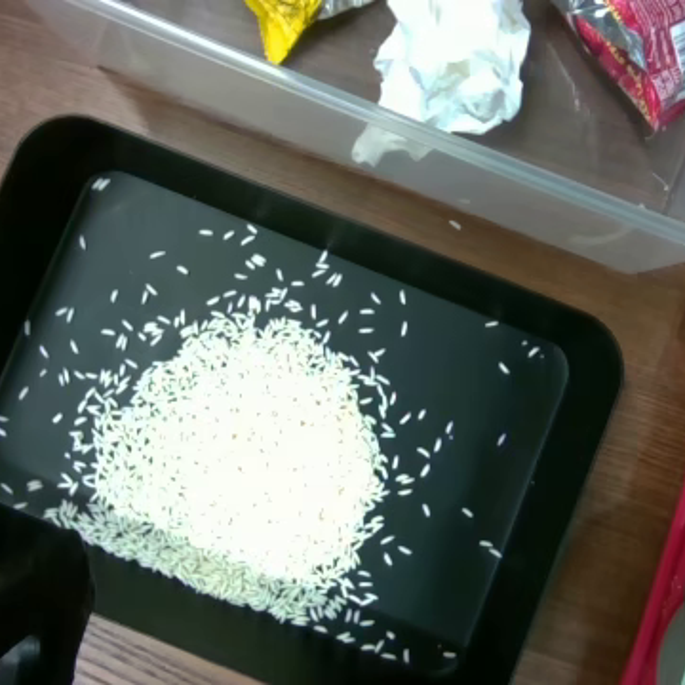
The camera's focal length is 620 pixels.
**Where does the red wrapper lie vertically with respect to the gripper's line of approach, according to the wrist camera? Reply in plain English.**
Viewed through the wrist-mounted camera, the red wrapper is displaced vertically from the gripper's boresight by 7.4 centimetres up.

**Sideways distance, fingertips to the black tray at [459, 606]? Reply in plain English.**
The lateral offset of the black tray from the gripper fingertips is 3.0 centimetres right.

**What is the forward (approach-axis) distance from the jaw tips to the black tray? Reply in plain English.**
The forward offset of the black tray from the gripper's fingertips along the gripper's axis is 13.1 centimetres.

